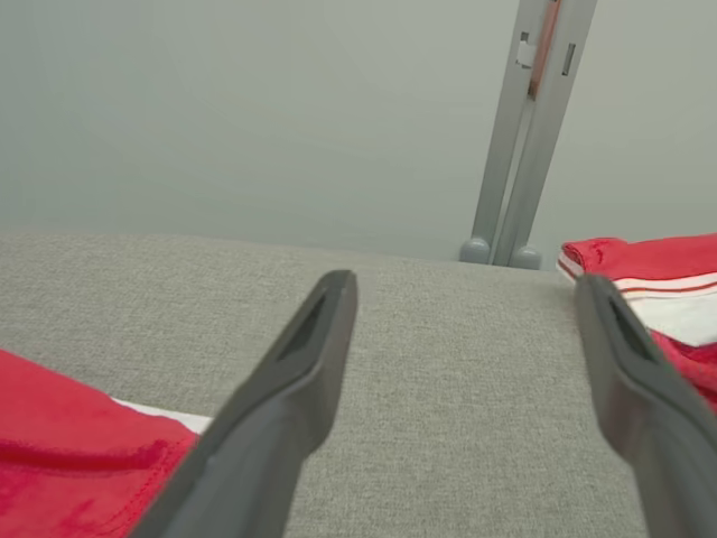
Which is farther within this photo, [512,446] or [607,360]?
[512,446]

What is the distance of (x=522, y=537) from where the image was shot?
0.681 feet

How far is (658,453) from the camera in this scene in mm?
65

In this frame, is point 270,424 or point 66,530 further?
point 66,530

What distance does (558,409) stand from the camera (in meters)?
0.266

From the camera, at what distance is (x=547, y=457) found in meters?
0.241

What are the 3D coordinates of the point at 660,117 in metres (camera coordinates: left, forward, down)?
(-0.363, 0.615, -0.185)

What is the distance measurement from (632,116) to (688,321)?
428 millimetres

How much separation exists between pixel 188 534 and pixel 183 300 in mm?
279

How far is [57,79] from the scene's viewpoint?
0.651m

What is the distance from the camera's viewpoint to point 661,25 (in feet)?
1.849

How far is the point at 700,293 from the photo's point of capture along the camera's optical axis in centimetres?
29.5

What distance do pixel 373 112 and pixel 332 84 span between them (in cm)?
5.5

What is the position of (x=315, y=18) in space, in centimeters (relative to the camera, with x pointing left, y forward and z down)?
(4.5, 59.8, -26.9)

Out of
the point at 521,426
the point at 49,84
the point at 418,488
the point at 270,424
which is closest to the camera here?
the point at 270,424

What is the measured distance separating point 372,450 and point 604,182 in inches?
21.84

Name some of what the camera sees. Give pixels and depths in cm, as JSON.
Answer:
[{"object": "plain grey wall", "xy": [68, 43], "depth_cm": 63.1}, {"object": "grey post", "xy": [532, 64], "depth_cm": 60.3}]

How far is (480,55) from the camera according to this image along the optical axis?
0.602m
